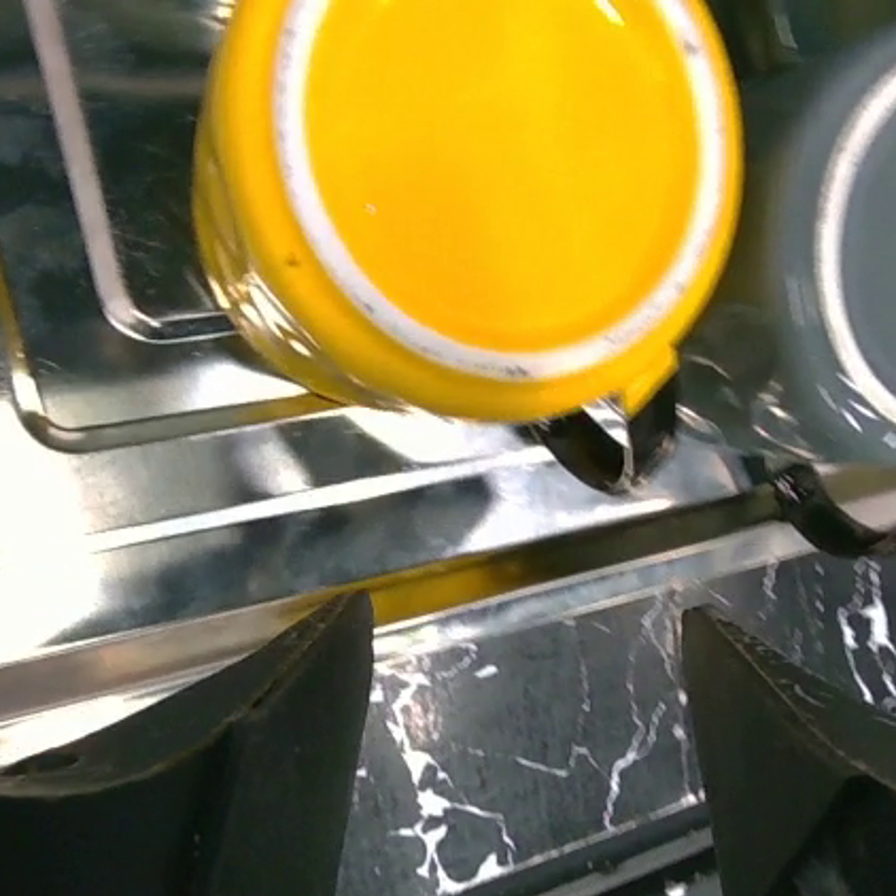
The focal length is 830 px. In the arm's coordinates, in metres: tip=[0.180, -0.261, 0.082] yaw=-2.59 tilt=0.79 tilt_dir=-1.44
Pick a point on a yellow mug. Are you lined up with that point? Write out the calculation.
Yellow mug: at (466, 202)
Where the gripper would land if lowered vertically: (428, 549)
Offset right in the image ≈ -0.016 m, ignoring height (the point only appears right of the landing spot because of the viewpoint)
Offset up in the image ≈ 0.068 m
Image right, in the arm's axes = (cos(yaw), sin(yaw)) = (cos(-2.59), sin(-2.59)) = (-0.852, -0.524)
Image up, in the arm's axes = (-sin(yaw), cos(yaw)) = (0.524, -0.852)
Move = offset right × image right + offset up × image up = -0.016 × (-0.852, -0.524) + 0.068 × (0.524, -0.852) = (0.049, -0.050) m
Goal = tip + move = (0.180, -0.261) + (0.049, -0.050) = (0.229, -0.311) m
Distance to move = √(0.049² + (-0.050)²) = 0.070 m
Lined up (within 0.02 m)? 0.070 ≥ 0.02, so no
